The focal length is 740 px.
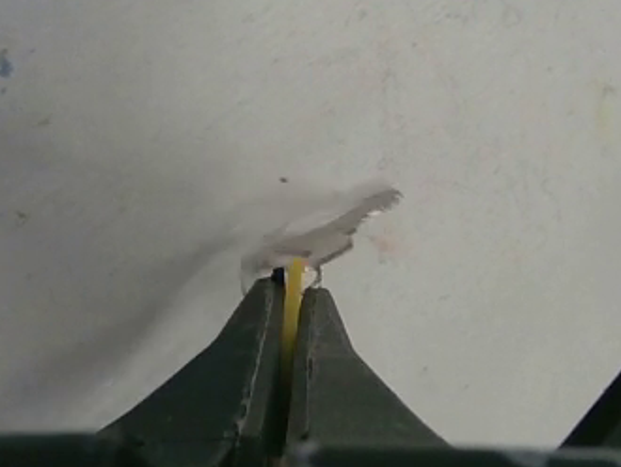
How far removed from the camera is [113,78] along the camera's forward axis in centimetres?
15.4

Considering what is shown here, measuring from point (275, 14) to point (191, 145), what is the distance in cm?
3.7

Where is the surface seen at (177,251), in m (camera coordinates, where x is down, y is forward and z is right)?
(0.004, 0.171, -0.031)

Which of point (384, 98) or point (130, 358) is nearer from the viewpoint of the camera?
point (130, 358)

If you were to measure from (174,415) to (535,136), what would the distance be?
0.578 feet

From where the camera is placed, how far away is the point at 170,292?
17.3cm

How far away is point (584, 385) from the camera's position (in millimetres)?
276

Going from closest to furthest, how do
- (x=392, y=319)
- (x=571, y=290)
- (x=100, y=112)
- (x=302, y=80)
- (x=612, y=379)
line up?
1. (x=100, y=112)
2. (x=302, y=80)
3. (x=392, y=319)
4. (x=571, y=290)
5. (x=612, y=379)

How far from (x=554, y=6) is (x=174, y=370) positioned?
15.3 centimetres

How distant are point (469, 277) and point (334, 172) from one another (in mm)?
64

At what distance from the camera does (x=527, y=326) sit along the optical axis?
24.9 centimetres

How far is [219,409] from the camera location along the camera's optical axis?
0.085 metres

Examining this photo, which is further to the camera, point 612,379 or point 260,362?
point 612,379

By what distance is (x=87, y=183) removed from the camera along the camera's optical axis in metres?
0.156

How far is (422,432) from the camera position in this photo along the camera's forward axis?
79mm

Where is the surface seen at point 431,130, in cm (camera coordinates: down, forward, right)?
(-2.9, 20.5, 3.4)

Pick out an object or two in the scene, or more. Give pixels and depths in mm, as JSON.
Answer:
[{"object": "tiny silver key", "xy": [328, 219], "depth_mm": 193}]

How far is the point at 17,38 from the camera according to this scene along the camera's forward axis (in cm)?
14.3
